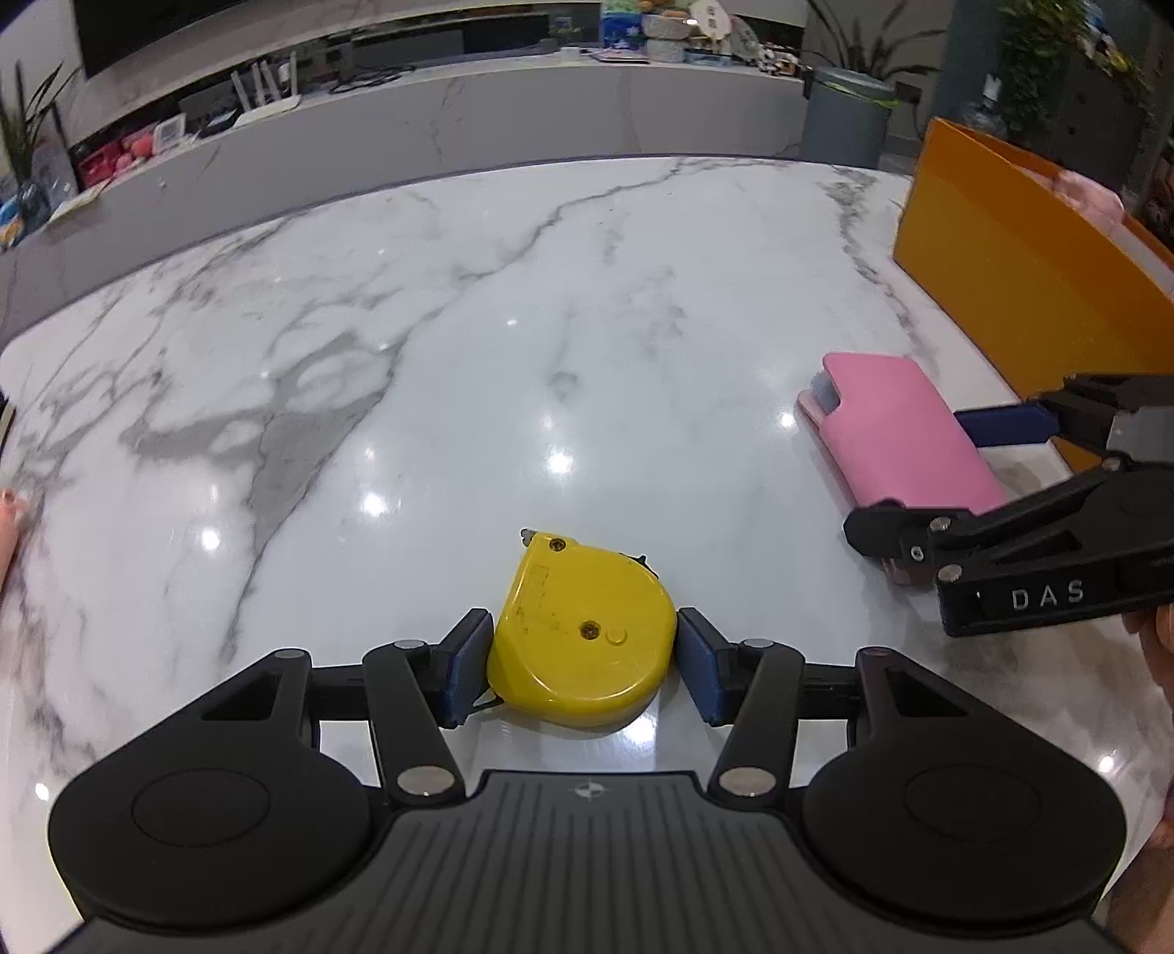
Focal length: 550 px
What is the Euclidean distance between the pink pouch located at (882, 419) and the orange-rimmed cardboard box located at (976, 246)? [cm] No need to be exact.
18 centimeters
Measure the width of the yellow disc located at (580, 650) from the image. [cm] No need to be exact.
5 centimeters
How do the orange-rimmed cardboard box located at (976, 246) and the yellow disc located at (580, 650) compare, which is closer to the camera?
the yellow disc
How far into the scene is the pink pouch located at (882, 419), counting from the camera? [cm] No need to be exact.
20 centimeters
